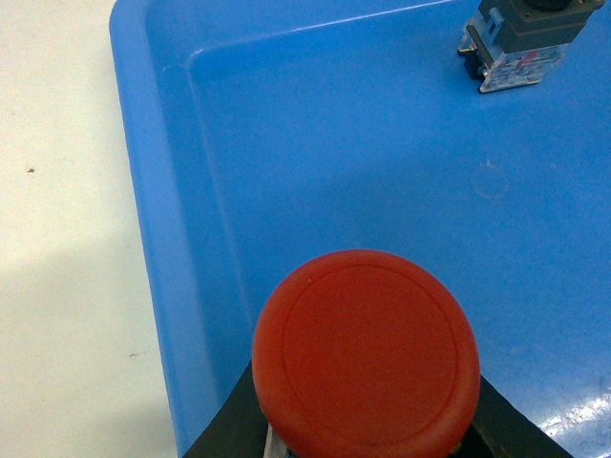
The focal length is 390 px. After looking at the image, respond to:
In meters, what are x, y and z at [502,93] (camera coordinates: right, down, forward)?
(0.088, -0.070, 0.183)

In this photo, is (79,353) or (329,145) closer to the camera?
(79,353)

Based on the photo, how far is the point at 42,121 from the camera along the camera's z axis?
0.171 m

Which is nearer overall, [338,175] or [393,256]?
[393,256]

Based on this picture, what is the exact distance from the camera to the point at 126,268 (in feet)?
0.484

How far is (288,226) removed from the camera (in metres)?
0.153

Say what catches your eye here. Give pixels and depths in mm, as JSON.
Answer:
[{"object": "green button", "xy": [520, 39], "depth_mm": 153}]

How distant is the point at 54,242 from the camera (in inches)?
5.92

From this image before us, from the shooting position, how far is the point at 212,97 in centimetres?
17.6

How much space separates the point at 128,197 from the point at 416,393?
0.141 m

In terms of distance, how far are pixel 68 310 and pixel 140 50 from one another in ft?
0.335

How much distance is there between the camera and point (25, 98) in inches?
6.91

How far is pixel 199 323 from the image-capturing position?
0.364 ft

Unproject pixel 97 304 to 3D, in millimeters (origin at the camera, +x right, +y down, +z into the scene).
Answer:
(-81, 24, 142)

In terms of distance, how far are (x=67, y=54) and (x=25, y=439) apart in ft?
0.553

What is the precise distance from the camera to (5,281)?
144mm

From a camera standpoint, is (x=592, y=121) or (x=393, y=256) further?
(x=592, y=121)

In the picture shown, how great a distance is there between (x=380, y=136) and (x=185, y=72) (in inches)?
3.71
